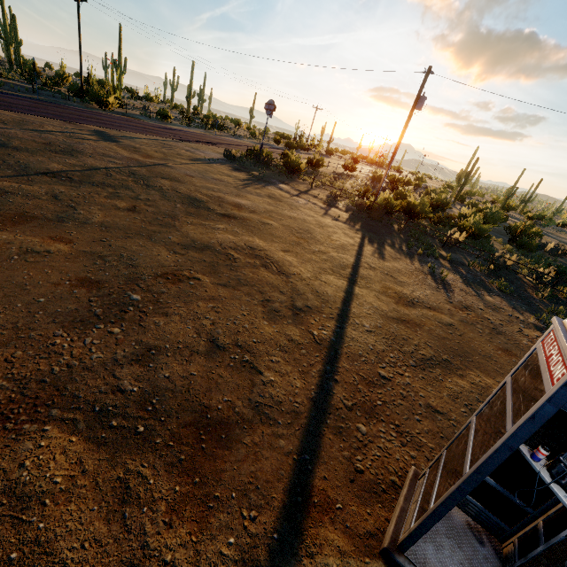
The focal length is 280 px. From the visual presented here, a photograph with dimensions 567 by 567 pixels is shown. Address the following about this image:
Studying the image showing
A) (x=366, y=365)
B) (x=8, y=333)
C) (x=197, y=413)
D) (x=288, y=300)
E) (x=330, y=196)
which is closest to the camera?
(x=197, y=413)

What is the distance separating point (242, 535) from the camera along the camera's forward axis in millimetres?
2764

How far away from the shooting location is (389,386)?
516cm

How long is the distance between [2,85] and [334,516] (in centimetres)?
3427

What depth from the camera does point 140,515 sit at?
106 inches

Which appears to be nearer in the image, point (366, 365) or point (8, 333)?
point (8, 333)

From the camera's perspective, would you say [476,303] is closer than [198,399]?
No

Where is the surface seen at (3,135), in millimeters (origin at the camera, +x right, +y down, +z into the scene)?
(-11138, -5878, 11297)

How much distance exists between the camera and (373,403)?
4703 mm

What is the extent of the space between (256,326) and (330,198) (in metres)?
15.4

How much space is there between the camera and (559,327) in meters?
2.29

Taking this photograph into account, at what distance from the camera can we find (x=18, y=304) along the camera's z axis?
4.52m

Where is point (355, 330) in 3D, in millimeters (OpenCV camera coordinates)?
(1629, 1069, 6395)

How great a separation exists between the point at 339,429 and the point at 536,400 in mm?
2643

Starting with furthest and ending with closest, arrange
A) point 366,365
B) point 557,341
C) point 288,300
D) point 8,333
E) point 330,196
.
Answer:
point 330,196
point 288,300
point 366,365
point 8,333
point 557,341

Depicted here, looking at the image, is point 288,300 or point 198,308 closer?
point 198,308

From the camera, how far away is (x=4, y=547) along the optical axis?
2.29 m

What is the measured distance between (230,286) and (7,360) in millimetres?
3889

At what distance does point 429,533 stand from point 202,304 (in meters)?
4.76

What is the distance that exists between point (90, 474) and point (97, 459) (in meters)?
0.15

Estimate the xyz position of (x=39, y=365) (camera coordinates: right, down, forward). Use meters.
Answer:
(-3.19, 1.07, 3.71)

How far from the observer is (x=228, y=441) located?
354 cm

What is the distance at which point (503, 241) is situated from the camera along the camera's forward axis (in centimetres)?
2491
